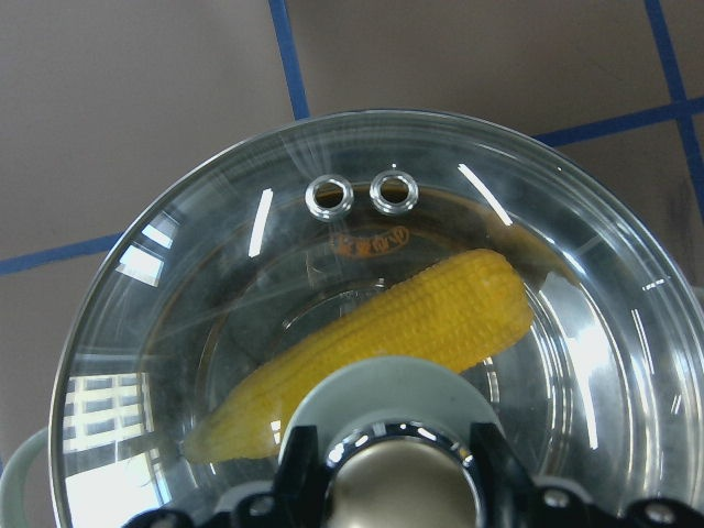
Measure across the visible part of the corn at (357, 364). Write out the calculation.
True span ≈ 17.0 cm
Edges: (185, 454), (521, 280)
Apparent span = √((521 - 185)² + (454 - 280)²) = 378 px
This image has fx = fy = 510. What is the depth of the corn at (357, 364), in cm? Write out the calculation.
Depth = focal length · true span / apparent span = 510 · 17.0 / 378 = 22.9 cm
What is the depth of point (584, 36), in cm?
32.8
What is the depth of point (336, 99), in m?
0.33
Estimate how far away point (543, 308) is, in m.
0.24
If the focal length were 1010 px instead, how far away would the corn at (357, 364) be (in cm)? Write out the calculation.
Depth = focal length · true span / apparent span = 1010 · 17.0 / 378 = 45.4 cm
